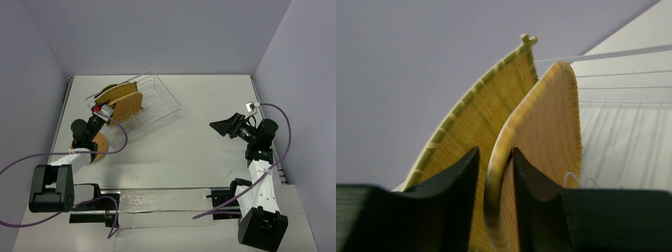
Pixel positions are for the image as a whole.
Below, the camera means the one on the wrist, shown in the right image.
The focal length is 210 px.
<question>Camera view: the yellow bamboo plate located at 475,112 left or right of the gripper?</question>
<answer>Left</answer>
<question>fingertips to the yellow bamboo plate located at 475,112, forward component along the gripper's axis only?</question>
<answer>2.2 inches</answer>
